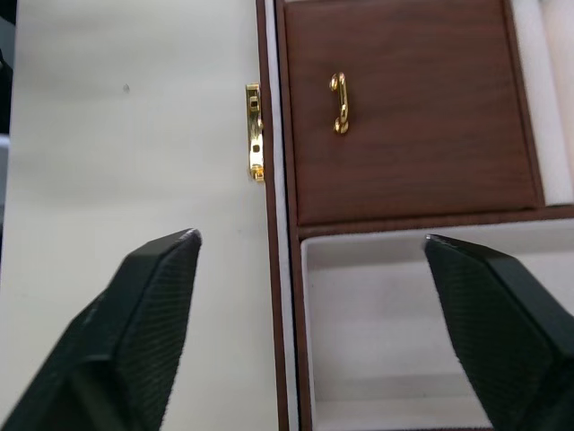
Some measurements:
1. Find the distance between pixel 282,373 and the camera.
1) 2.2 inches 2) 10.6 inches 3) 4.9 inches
3
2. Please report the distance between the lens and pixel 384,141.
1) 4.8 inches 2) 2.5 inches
1
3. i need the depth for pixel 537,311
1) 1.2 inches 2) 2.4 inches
2
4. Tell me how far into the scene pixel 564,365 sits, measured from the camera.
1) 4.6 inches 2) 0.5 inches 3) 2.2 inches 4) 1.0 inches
3
